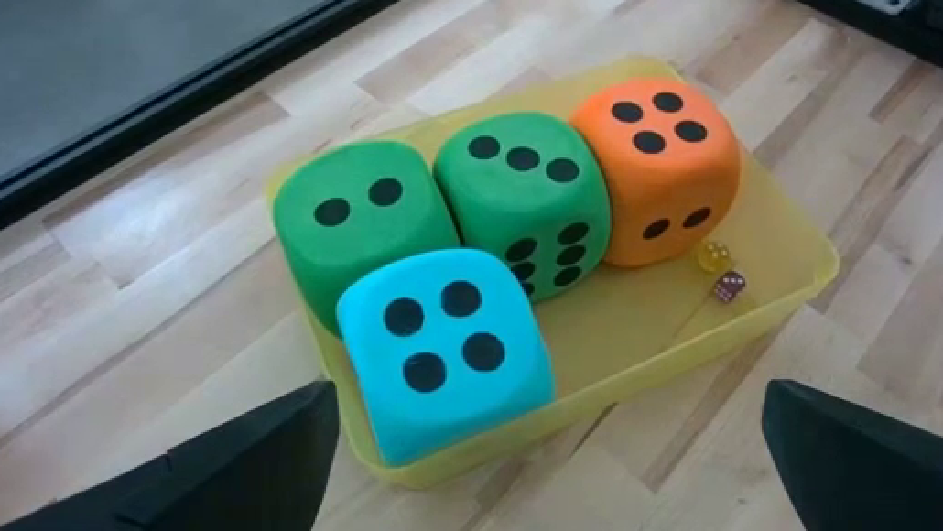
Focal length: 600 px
Tell me whether the orange die at 652,127 needs to go down or up in the image to reach the teal die at 442,335. Answer: down
Moving the orange die at 652,127 horizontally to reach the teal die at 442,335: right or left? Answer: left
which way does the teal die at 442,335 need to move to get to the yellow tray at 639,323? left or right? Answer: right
Would a 7 centimeters advance of the gripper leave its fingertips short of the spot where they're even with the teal die at 442,335? Reply YES or NO. Answer: YES
is the yellow tray at 639,323 down or up from the orange die at 652,127 in the frame Answer: down
